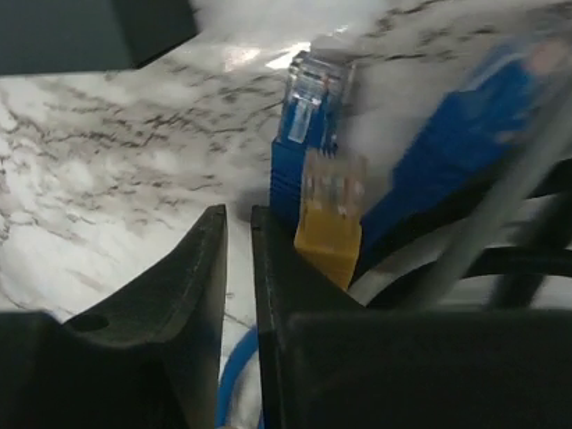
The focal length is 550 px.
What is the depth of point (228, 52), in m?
0.13
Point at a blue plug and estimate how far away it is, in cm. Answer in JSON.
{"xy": [315, 106], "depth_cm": 12.0}
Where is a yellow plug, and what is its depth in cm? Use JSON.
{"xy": [331, 205], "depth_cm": 11.5}
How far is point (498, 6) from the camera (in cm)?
9.8
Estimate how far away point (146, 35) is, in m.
0.12
